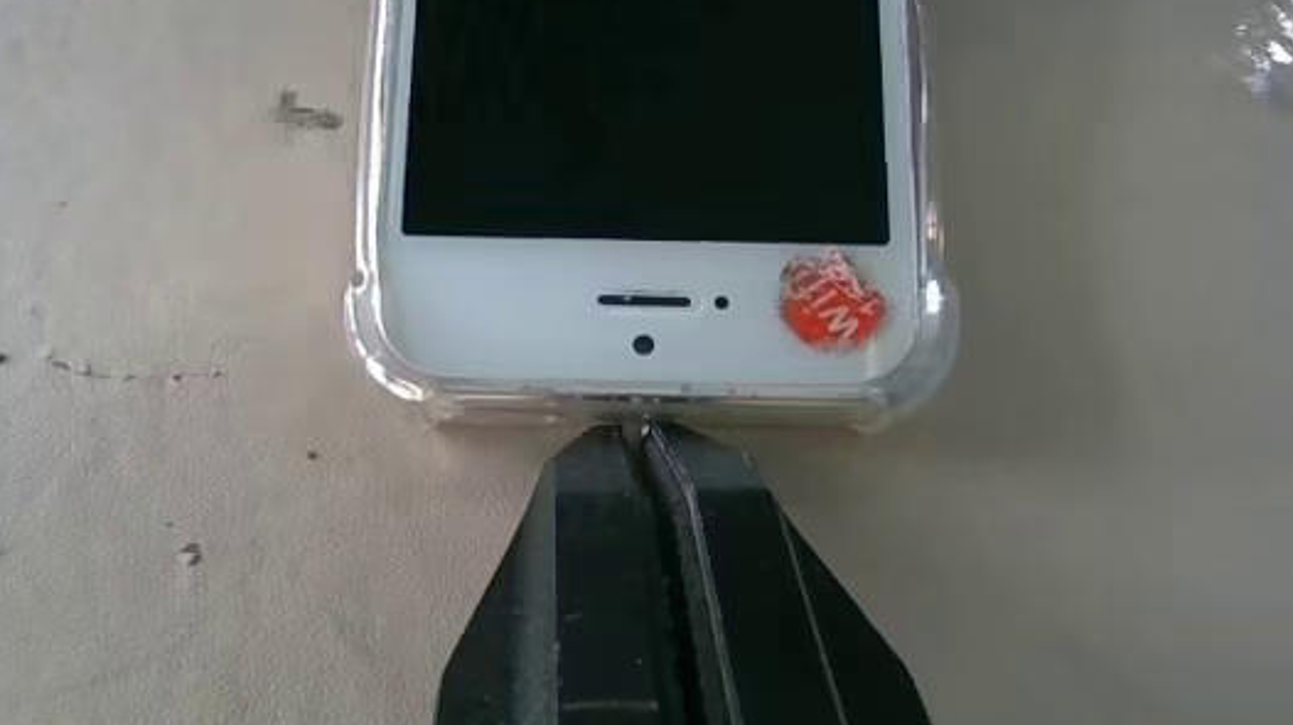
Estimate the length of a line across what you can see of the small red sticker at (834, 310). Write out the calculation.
Actual span ≈ 1.2 cm
Opposite edges: (787, 264), (866, 342)
Span in pixels = √((866 − 787)² + (342 − 264)²) = 111 px
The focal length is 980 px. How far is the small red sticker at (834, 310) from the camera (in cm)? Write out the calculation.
Depth = focal length × actual span ÷ span in pixels = 980 × 1.2 ÷ 111 = 10.6 cm
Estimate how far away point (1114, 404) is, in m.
0.102
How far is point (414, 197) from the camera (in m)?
0.103
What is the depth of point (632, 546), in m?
0.075
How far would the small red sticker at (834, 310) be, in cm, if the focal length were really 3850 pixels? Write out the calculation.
Depth = focal length × actual span ÷ span in pixels = 3850 × 1.2 ÷ 111 = 41.6 cm
